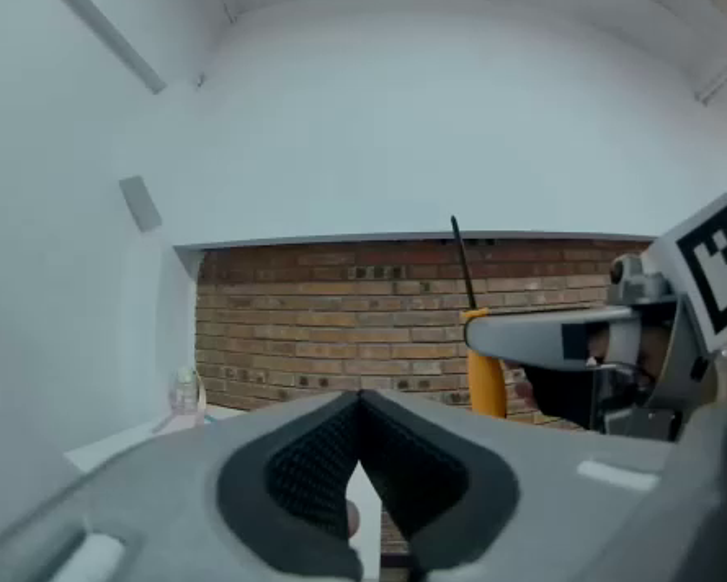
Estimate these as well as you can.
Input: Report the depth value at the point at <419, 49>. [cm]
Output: 84.2
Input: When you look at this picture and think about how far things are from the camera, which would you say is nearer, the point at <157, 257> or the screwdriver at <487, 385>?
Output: screwdriver at <487, 385>
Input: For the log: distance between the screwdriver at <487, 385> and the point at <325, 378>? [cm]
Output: 81.0
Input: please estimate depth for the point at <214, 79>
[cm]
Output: 92.2
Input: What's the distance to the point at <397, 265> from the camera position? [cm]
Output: 92.3
